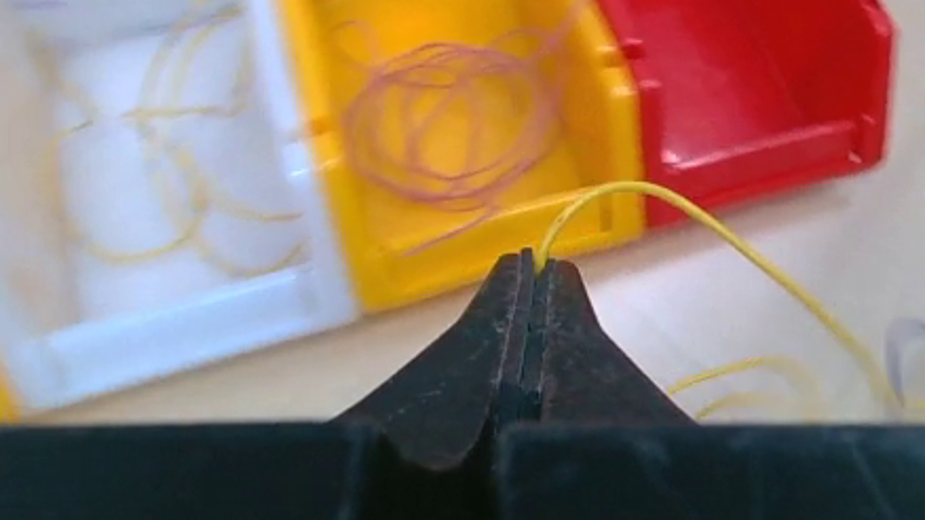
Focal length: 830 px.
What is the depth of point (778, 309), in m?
0.37
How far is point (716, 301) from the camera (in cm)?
37.2
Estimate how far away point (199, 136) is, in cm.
36.9
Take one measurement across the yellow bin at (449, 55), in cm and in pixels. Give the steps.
Actual size ≈ 12.1 cm
Edge pixels: (302, 101), (598, 9)
Apparent size = √((598 - 302)² + (101 - 9)²) = 310 px
